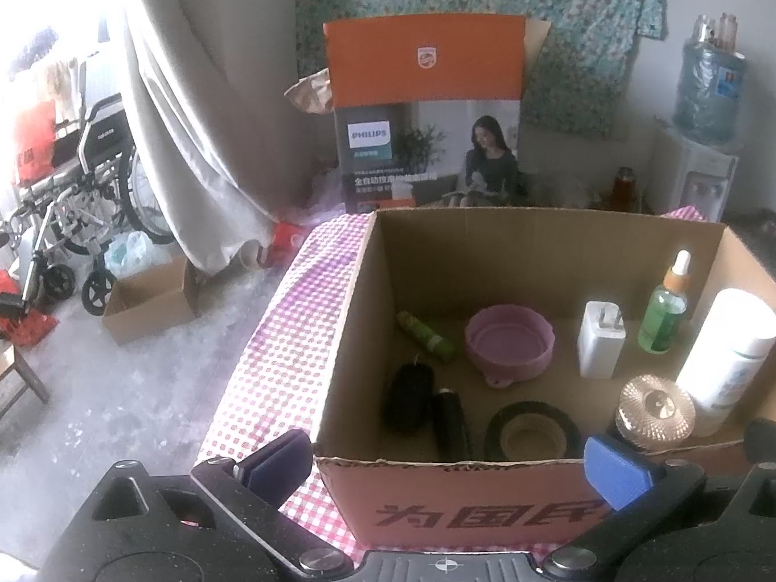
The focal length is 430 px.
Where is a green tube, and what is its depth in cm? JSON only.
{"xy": [426, 336], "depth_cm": 34.1}
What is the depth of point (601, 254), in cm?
33.0
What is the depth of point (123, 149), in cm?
101.9
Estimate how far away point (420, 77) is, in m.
0.789
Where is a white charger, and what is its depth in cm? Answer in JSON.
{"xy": [602, 339], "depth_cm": 29.6}
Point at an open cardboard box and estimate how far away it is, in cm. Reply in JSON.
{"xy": [356, 325], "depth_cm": 23.4}
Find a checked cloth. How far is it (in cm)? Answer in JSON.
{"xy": [276, 325], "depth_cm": 37.4}
